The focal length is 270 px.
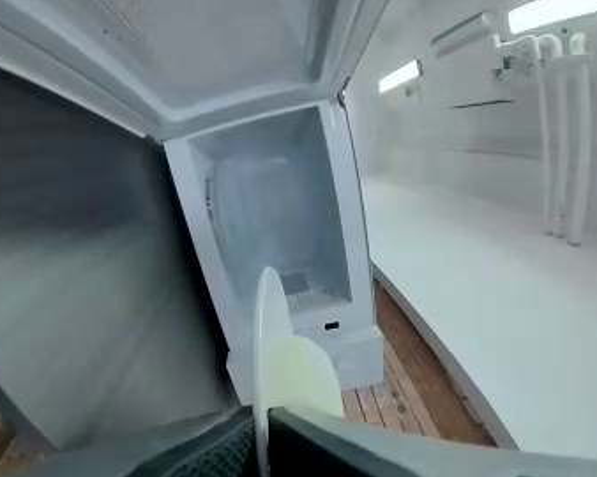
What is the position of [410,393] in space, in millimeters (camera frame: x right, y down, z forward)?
(461, 592, 927)

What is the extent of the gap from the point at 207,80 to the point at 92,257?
0.630ft

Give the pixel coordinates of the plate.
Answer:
(269, 343)

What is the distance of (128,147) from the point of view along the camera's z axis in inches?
10.27

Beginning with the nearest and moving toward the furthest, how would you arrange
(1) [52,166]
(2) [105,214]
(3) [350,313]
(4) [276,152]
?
1. (1) [52,166]
2. (2) [105,214]
3. (3) [350,313]
4. (4) [276,152]

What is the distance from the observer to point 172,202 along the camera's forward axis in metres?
0.357

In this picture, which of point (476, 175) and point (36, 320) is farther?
point (476, 175)

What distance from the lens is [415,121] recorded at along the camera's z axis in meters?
3.730

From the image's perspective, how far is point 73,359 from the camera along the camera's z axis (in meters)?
0.121

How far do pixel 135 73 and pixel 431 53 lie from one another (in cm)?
363.1

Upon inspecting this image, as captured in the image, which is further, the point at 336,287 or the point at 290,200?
the point at 290,200

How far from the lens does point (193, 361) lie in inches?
11.73

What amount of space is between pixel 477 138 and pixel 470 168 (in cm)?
35.5

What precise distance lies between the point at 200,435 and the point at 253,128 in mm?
402

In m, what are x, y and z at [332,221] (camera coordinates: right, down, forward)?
(0.051, -0.025, 0.404)

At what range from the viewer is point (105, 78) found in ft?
0.516

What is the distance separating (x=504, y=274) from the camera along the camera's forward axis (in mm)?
1337

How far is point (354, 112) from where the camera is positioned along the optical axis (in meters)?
4.770
